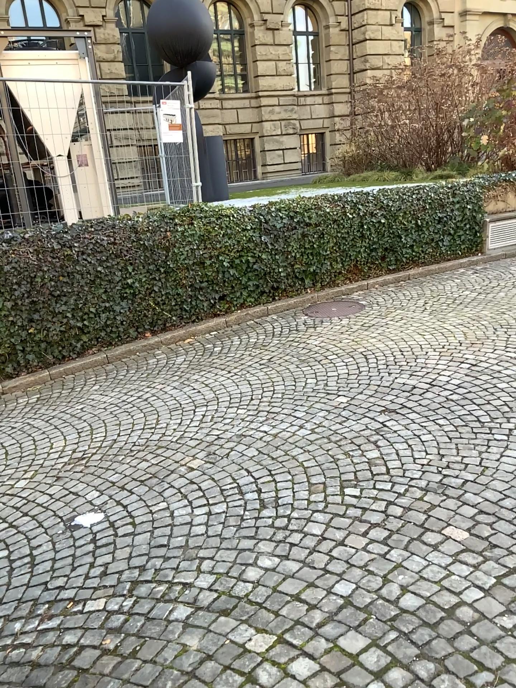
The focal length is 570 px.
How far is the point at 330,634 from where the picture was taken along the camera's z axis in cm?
209

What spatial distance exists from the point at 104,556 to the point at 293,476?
1.14 metres

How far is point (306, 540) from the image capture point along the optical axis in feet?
8.88

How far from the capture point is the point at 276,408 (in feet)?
14.6

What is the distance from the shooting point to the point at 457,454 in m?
3.37

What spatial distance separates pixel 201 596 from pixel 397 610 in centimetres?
81

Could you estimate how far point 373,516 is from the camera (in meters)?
2.83

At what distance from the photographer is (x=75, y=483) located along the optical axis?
146 inches

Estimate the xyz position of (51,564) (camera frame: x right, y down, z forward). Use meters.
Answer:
(-1.03, 1.15, 2.87)

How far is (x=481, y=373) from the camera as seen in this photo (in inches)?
179

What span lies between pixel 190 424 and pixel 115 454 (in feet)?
2.01

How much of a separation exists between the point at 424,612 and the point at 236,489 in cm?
141

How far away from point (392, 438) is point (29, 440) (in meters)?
2.82

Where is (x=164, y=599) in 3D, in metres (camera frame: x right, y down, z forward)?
(-0.40, 1.12, 2.43)

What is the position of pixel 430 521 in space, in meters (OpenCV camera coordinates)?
(0.83, 0.88, 2.72)

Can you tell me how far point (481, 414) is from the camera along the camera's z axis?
12.8 feet

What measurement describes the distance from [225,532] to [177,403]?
6.85 ft

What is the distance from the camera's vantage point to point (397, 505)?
114 inches
